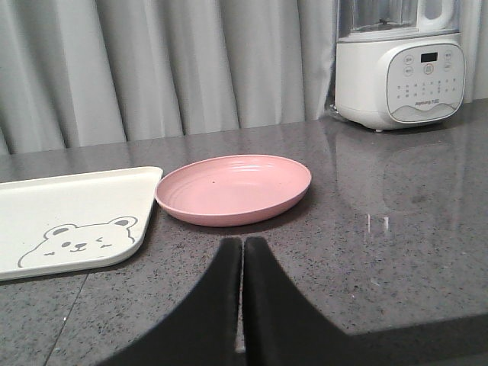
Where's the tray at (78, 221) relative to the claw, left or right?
Left

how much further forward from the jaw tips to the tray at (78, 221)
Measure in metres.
0.312m

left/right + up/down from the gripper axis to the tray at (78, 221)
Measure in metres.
Left 0.198m and down 0.151m

